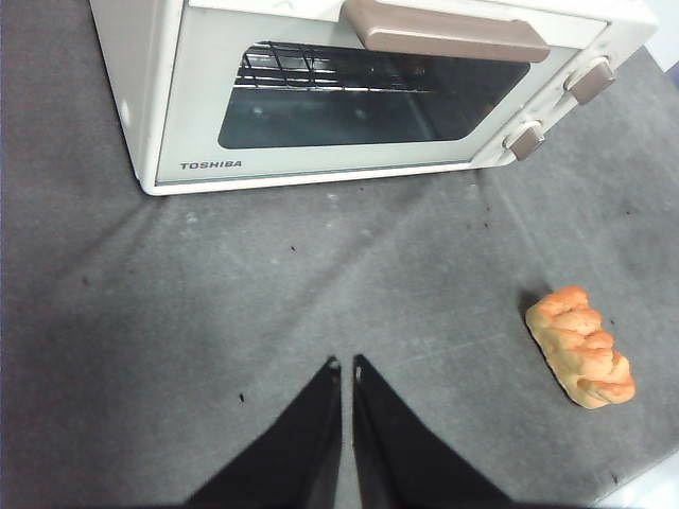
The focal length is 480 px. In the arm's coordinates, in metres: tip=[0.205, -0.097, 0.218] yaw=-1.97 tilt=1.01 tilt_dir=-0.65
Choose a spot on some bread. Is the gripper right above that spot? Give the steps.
Bread: at (580, 346)
Spot straight below the gripper: (223, 481)
Offset right in the image ≈ 0.276 m
Offset up in the image ≈ 0.115 m
Image right, in the arm's axes = (cos(yaw), sin(yaw)) = (cos(-1.97), sin(-1.97)) = (-0.389, -0.921)
Image up, in the arm's axes = (-sin(yaw), cos(yaw)) = (0.921, -0.389)
Move = offset right · image right + offset up · image up = 0.276 · (-0.389, -0.921) + 0.115 · (0.921, -0.389) = (-0.001, -0.299) m
Target = tip + move = (0.205, -0.097) + (-0.001, -0.299) = (0.204, -0.396) m
Length of the move = √((-0.001)² + (-0.299)²) = 0.299 m
Lined up (within 0.02 m)? 0.299 ≥ 0.02, so no
